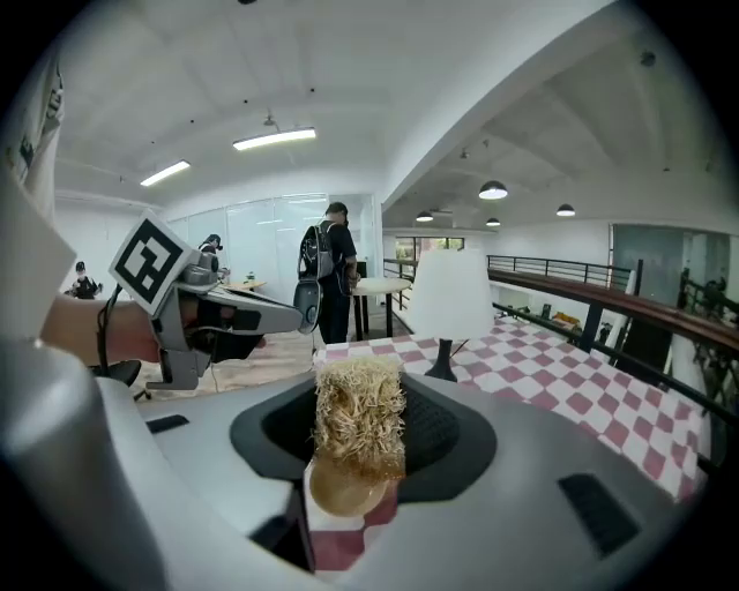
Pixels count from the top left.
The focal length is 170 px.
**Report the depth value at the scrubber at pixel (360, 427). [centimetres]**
The scrubber at pixel (360, 427) sits about 6.8 centimetres away.

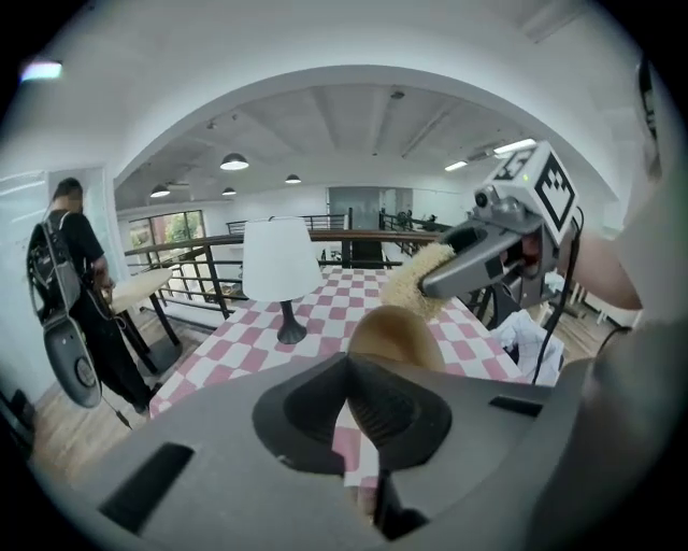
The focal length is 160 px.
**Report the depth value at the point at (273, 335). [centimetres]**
The point at (273, 335) sits about 49.2 centimetres away.

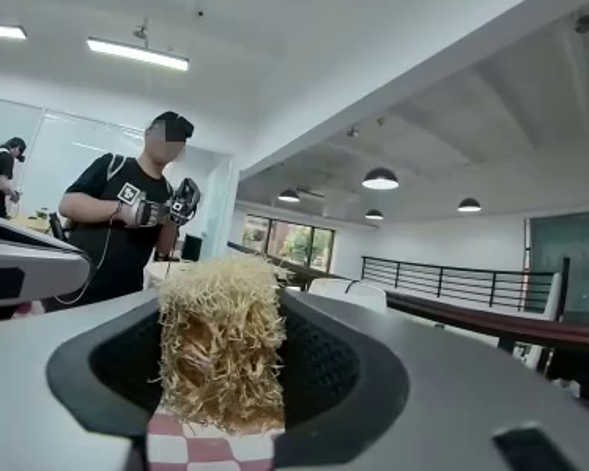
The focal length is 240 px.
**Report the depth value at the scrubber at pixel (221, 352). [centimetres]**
The scrubber at pixel (221, 352) sits about 8.0 centimetres away.

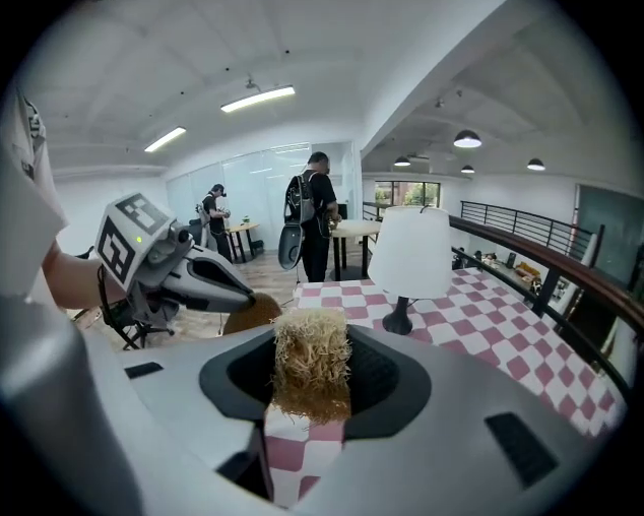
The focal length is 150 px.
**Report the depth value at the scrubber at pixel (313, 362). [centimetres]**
The scrubber at pixel (313, 362) sits about 7.2 centimetres away.

